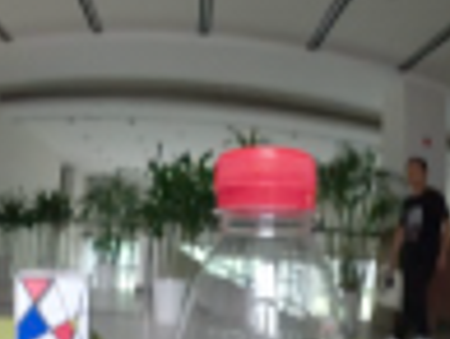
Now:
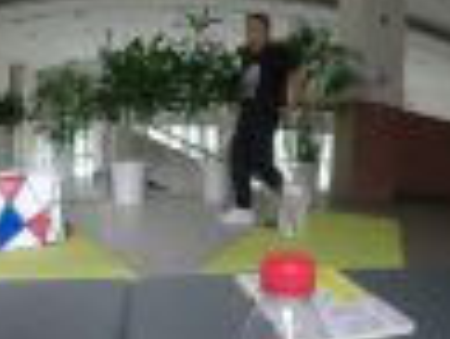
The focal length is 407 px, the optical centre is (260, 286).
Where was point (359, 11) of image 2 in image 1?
[402, 133]
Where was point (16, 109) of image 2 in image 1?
[63, 209]
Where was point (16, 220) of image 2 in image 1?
[40, 322]
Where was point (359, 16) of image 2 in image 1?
[402, 138]
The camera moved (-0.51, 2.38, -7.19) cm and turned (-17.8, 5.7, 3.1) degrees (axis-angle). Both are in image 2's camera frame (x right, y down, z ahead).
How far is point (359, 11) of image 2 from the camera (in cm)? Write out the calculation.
Same point in image 1: (402, 133)
Lens distortion: too large to triangulate
Estimated depth ≈ 369.4 cm
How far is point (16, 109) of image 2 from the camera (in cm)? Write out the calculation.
Same point in image 1: (63, 209)
Lens distortion: too large to triangulate
Estimated depth ≈ 490.7 cm
